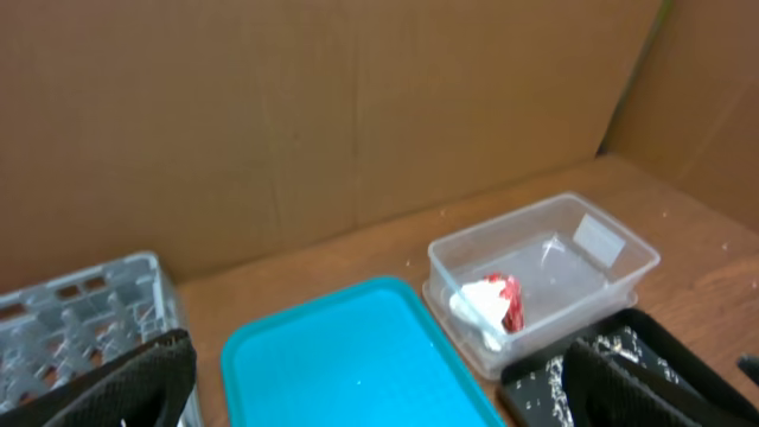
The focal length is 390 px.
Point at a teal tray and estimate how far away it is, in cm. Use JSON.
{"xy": [346, 361], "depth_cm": 54.8}
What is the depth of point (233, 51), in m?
0.473
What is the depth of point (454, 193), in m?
0.834
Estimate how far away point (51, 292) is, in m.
0.525
